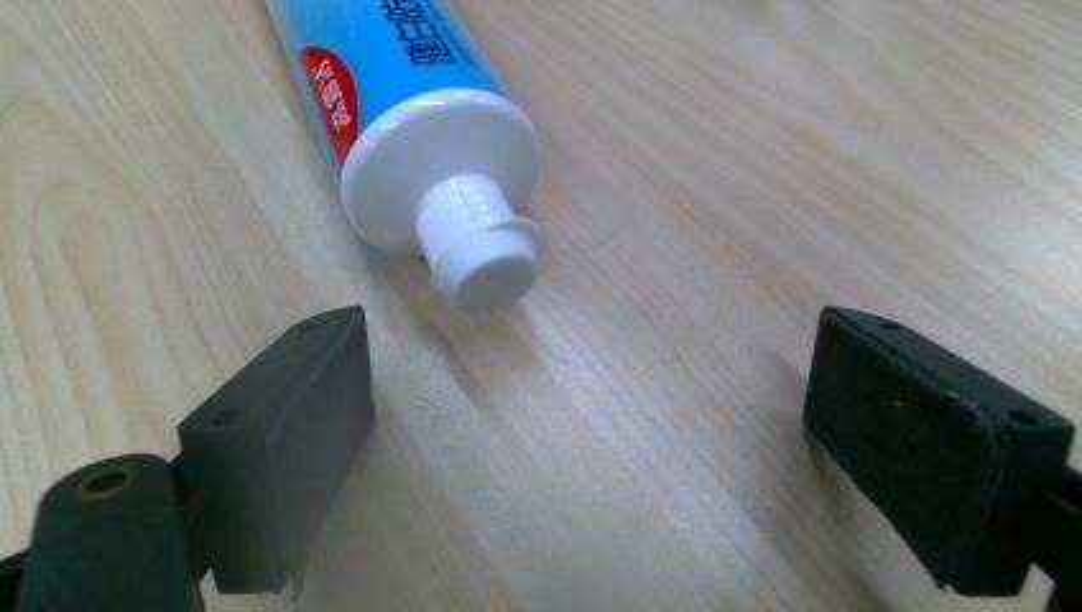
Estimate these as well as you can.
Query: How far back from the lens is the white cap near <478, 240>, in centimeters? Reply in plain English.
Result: Seen from the camera, the white cap near <478, 240> lies at a depth of 9.4 centimeters.
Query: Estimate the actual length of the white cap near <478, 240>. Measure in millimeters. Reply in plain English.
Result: The physical length of the white cap near <478, 240> comes to roughly 25 millimeters.
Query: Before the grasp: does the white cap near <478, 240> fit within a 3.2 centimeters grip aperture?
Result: Yes.
